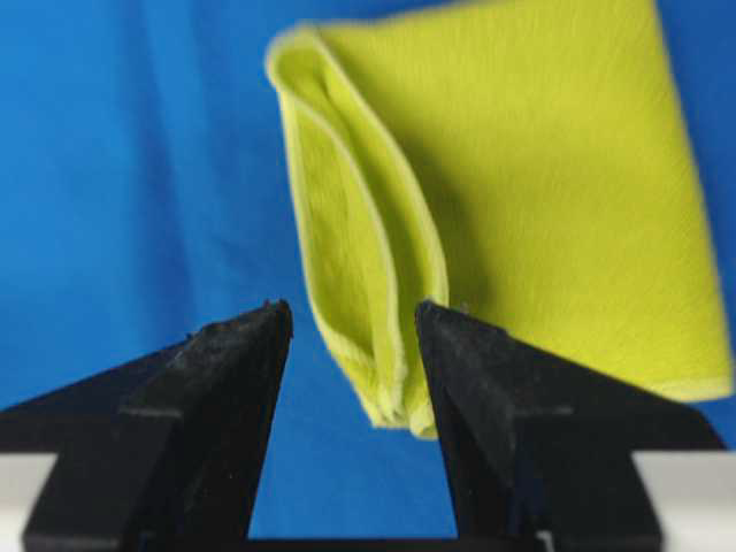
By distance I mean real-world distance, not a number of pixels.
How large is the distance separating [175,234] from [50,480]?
0.726ft

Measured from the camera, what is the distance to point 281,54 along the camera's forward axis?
0.26 m

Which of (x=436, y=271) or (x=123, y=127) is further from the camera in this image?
(x=123, y=127)

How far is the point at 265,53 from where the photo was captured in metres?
0.30

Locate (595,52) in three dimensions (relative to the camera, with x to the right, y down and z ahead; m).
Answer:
(0.080, -0.081, 0.259)

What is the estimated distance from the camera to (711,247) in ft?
0.81

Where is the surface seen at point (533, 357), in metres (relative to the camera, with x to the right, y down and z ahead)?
(0.025, 0.010, 0.112)

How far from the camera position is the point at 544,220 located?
254 mm

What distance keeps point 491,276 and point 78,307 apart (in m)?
0.16

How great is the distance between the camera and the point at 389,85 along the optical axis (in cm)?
26.4

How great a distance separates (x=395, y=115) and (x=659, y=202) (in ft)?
0.31

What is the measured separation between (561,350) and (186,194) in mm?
153

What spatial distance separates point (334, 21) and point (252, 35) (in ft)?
0.11

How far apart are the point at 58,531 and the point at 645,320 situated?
20.6cm

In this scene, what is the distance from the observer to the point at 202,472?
3.72 inches

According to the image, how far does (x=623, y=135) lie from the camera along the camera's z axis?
0.26 meters

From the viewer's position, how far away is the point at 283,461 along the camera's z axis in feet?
0.89

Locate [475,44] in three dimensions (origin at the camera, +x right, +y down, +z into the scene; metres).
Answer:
(0.040, -0.086, 0.264)

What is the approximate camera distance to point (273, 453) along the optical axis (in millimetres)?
273

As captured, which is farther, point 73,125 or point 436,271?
point 73,125
